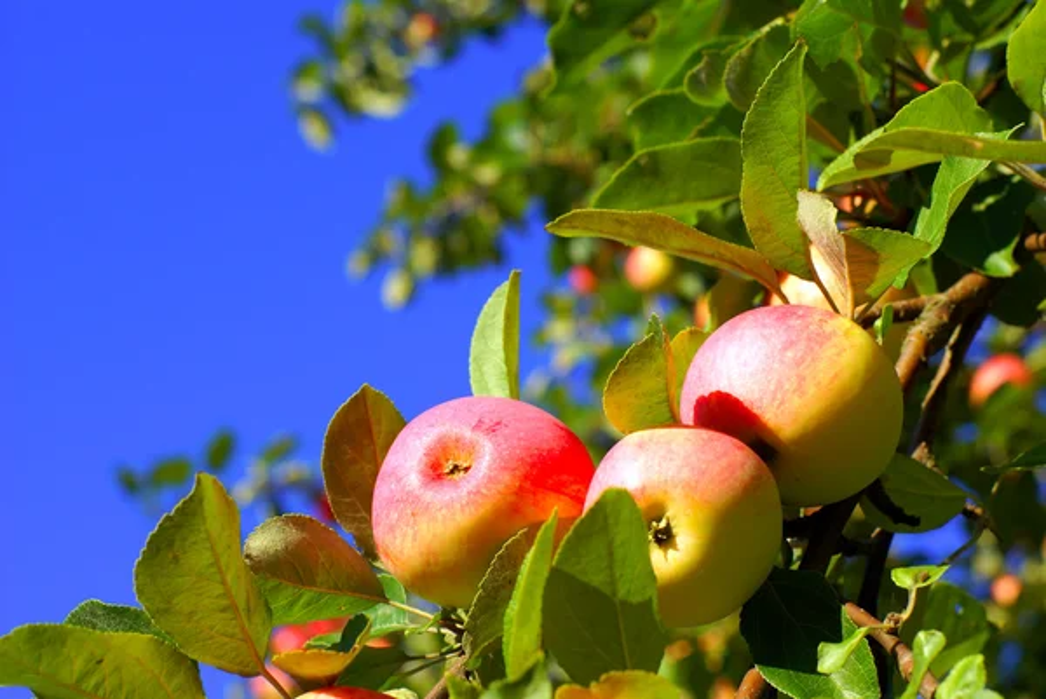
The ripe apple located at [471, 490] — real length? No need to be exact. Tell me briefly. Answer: Roughly 7 centimeters.
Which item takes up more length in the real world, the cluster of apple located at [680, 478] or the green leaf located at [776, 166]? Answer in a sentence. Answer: I think the cluster of apple.
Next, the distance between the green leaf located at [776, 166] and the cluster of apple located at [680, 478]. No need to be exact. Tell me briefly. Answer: Estimated: 12 centimeters.
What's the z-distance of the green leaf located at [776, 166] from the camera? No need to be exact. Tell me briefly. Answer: Around 57 centimeters.
